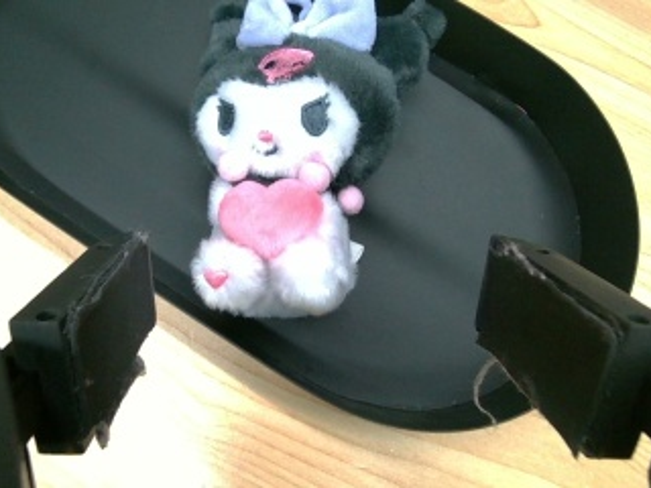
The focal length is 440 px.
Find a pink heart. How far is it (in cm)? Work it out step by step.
Pixel: (269, 216)
Edges: (231, 236), (308, 187)
Apparent size = √((308 − 231)² + (236 − 187)²) = 91 px
Physical size ≈ 2.8 cm
Depth = focal length × physical size ÷ apparent size = 440 × 2.8 ÷ 91 = 13.5 cm
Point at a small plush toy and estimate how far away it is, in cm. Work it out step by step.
Pixel: (312, 64)
Edges: (194, 124), (374, 168)
Apparent size = √((374 − 194)² + (168 − 124)²) = 185 px
Physical size ≈ 6.4 cm
Depth = focal length × physical size ÷ apparent size = 440 × 6.4 ÷ 185 = 15.2 cm
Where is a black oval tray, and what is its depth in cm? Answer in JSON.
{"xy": [53, 82], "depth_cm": 19.5}
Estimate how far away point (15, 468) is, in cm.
4.6
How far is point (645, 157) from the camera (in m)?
0.196
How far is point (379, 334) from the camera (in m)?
0.179
